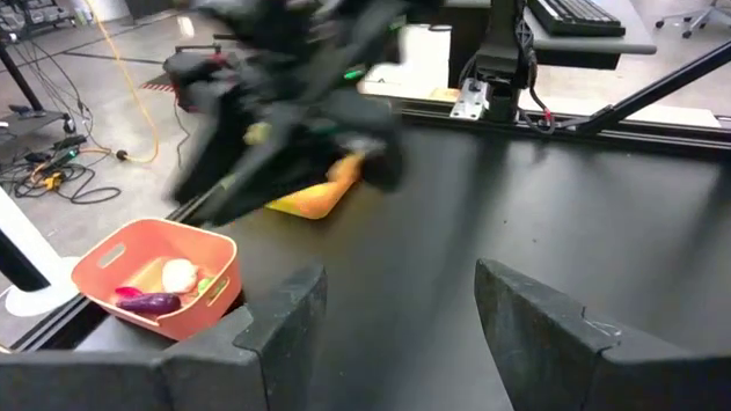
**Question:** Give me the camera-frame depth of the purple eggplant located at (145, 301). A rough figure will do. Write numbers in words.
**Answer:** three hundred sixty-two millimetres

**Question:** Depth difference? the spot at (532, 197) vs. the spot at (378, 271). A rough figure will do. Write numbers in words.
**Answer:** eighty-two millimetres

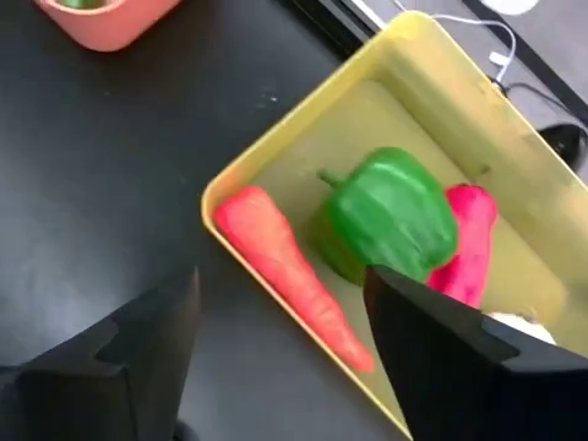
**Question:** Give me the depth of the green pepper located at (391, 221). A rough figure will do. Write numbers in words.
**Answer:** two hundred twenty millimetres

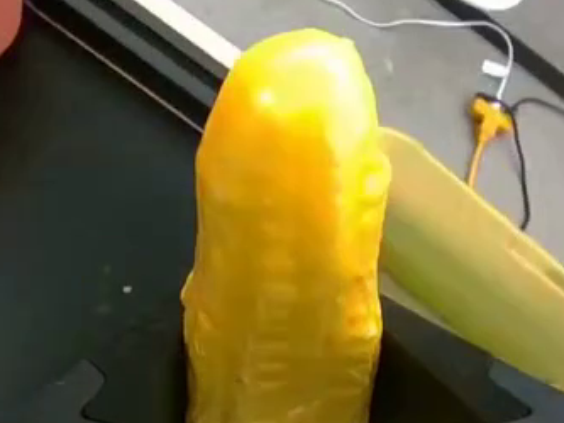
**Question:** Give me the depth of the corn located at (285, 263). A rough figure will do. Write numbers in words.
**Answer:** seventy-six millimetres

